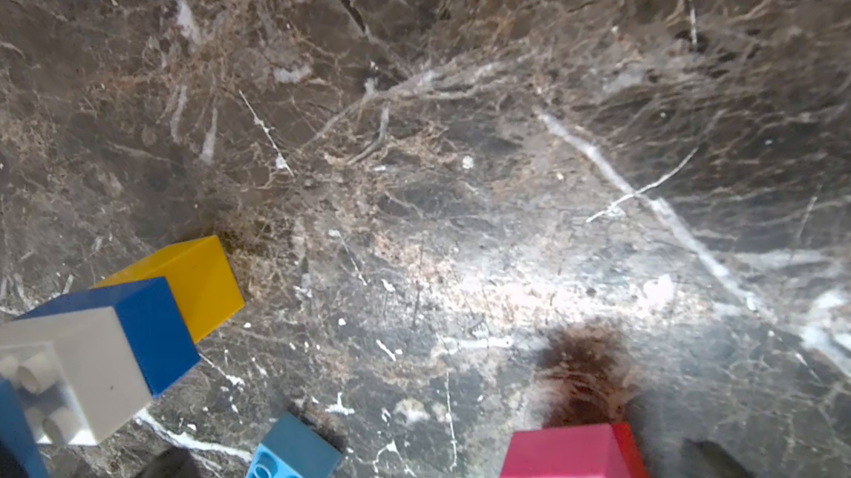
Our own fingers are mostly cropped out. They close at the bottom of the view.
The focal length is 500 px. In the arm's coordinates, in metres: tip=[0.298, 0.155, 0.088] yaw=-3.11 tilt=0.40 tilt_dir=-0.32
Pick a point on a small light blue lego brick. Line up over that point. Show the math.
Small light blue lego brick: at (295, 461)
Where the gripper would land: (530, 276)
Gap right in the picture ≈ -0.092 m
Gap up in the picture ≈ -0.095 m
Picture right, in the arm's axes = (cos(yaw), sin(yaw)) = (cos(-3.11), sin(-3.11)) = (-1.000, -0.032)
Picture up, in the arm's axes = (-sin(yaw), cos(yaw)) = (0.032, -1.000)
Move = gap right × picture right + gap up × picture up = -0.092 × (-1.000, -0.032) + (-0.095) × (0.032, -1.000) = (0.089, 0.098) m
New position = tip + move = (0.298, 0.155) + (0.089, 0.098) = (0.387, 0.253) m
Distance to move = √(0.089² + 0.098²) = 0.132 m
Lined up already (within 0.02 m)? 0.132 ≥ 0.02, so no
